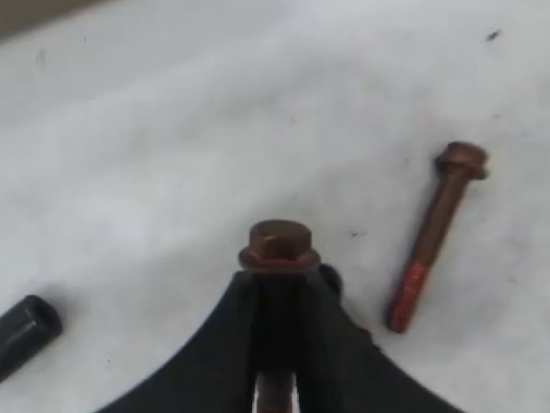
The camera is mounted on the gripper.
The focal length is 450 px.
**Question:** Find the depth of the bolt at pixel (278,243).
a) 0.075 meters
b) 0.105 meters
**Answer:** b) 0.105 meters

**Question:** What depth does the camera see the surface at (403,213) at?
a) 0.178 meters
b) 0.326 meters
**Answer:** a) 0.178 meters

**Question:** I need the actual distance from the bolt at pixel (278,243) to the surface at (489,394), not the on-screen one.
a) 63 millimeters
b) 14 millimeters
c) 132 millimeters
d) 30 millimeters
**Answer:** c) 132 millimeters

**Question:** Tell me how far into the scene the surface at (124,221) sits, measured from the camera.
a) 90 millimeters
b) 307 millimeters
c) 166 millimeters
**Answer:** c) 166 millimeters

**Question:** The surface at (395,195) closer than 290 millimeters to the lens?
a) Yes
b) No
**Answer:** a) Yes

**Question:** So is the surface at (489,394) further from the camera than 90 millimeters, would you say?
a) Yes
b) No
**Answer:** a) Yes

